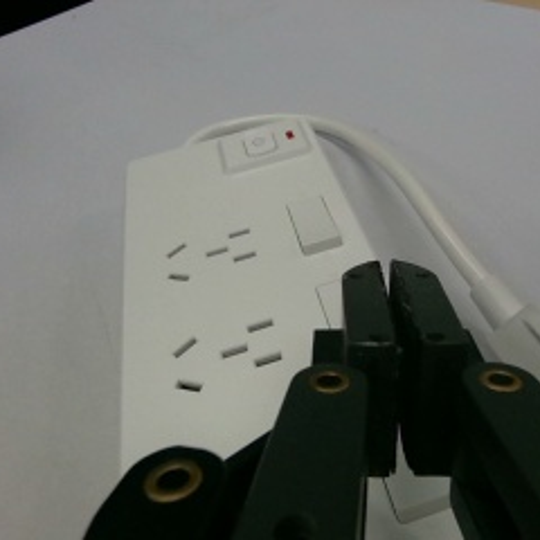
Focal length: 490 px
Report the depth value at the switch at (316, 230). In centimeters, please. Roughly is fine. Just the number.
17
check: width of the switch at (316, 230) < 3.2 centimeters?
Yes
